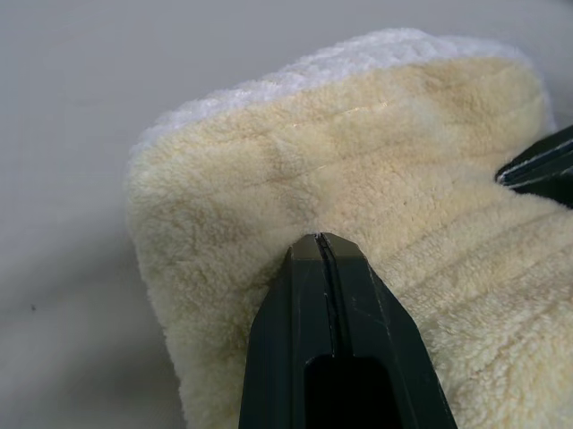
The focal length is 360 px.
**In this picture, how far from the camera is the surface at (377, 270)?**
About 9 centimeters.

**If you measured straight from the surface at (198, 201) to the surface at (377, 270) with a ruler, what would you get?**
Straight line: 5 centimeters.

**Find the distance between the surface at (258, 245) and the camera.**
Around 9 centimeters.

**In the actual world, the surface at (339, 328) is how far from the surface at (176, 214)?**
My estimate is 5 centimeters.

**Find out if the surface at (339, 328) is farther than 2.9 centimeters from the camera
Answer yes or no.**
Yes.

